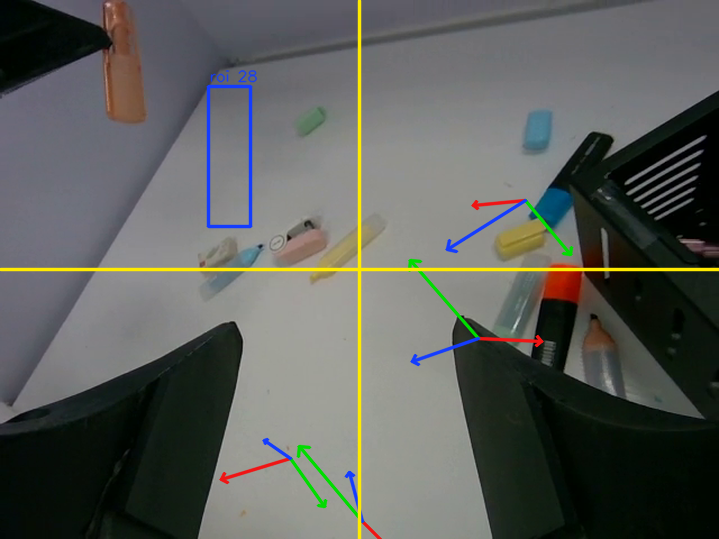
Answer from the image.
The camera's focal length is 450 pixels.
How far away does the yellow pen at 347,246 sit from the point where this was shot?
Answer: About 48.8 centimeters.
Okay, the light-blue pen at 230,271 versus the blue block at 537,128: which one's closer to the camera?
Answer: The blue block.
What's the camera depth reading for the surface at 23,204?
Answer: About 66.4 centimeters.
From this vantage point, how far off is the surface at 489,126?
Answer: About 48.5 centimeters.
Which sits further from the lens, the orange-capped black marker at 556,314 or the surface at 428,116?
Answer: The surface at 428,116.
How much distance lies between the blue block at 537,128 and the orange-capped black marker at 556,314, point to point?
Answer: About 19.6 centimeters.
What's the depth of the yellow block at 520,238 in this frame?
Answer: About 38.9 centimeters.
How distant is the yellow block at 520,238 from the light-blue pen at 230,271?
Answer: About 35.3 centimeters.
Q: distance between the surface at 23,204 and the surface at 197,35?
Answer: About 44.1 centimeters.
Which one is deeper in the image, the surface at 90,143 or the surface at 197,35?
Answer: The surface at 197,35.
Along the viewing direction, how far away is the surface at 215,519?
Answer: About 42.3 centimeters.
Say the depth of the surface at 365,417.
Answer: About 40.0 centimeters.
